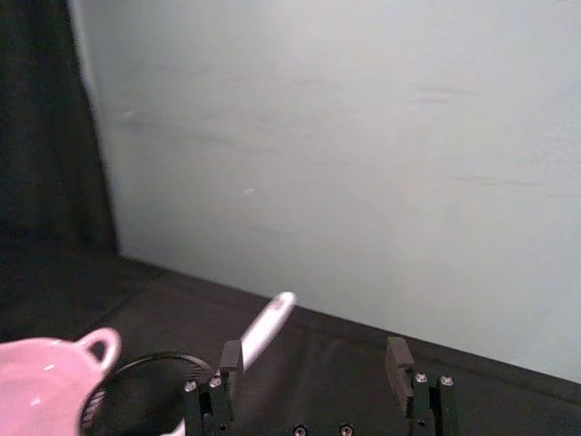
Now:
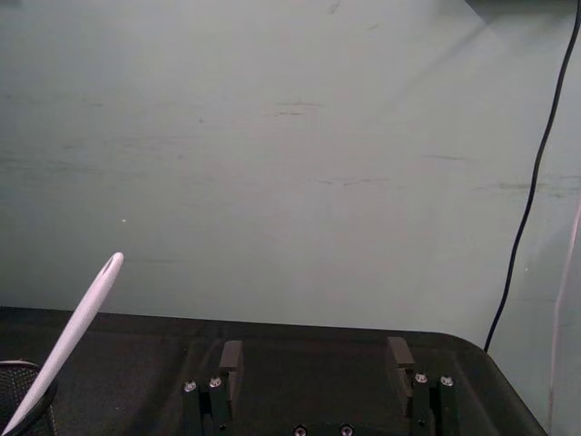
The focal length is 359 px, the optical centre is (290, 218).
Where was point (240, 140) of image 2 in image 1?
[373, 125]
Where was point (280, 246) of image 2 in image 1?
[397, 238]
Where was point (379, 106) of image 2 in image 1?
[548, 100]
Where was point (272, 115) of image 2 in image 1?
[413, 102]
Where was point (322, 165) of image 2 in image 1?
[461, 161]
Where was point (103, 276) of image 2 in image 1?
[274, 310]
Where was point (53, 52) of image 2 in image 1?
[204, 26]
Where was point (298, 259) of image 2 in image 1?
[414, 254]
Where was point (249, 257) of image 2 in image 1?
[363, 244]
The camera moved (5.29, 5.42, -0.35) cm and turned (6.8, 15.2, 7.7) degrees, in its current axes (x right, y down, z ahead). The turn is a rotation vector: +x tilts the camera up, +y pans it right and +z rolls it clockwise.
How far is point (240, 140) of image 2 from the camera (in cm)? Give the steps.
In image 1: (373, 125)
Lens distortion: small
Corrected for the turn = (373, 125) rotated by (-6.8, -15.2, -7.7) degrees = (266, 167)
Shift in y = 167 − 140 = 27 px
Pixels from centre = 167 − 218 = -51 px
Depth = (focal length × move down − pixels from centre × move ahead) / shift = (359 × 5.42 − (-51) × (-0.35)) / 27 = (1945.78 − 17.85) / 27 = 1927.93 / 27 = 71.4 cm
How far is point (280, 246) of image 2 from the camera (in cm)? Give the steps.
In image 1: (397, 238)
Lens distortion: small
Corrected for the turn = (397, 238) rotated by (-6.8, -15.2, -7.7) degrees = (304, 272)
Shift in y = 272 − 246 = 26 px
Pixels from centre = 272 − 218 = 54 px
Depth = (focal length × move down − pixels from centre × move ahead) / shift = (359 × 5.42 − 54 × (-0.35)) / 26 = (1945.78 − (-18.9)) / 26 = 1964.68 / 26 = 75.6 cm
